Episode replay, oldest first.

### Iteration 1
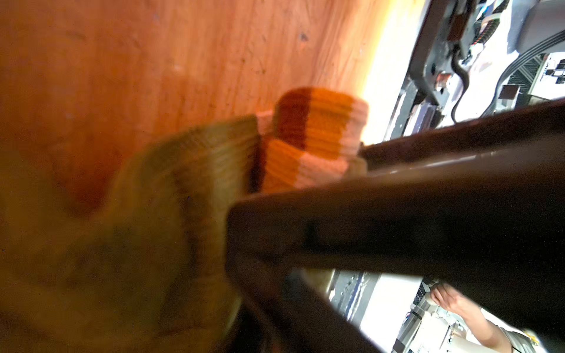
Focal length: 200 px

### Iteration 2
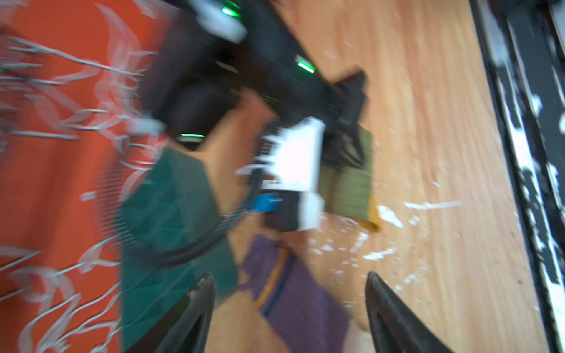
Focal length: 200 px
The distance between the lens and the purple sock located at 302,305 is 26.3 cm.
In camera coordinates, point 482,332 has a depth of 18.0 cm.
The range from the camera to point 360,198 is 23.3 cm.
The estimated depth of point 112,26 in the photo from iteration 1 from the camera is 4.0 cm.
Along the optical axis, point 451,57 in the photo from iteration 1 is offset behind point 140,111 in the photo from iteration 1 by 10.6 cm.
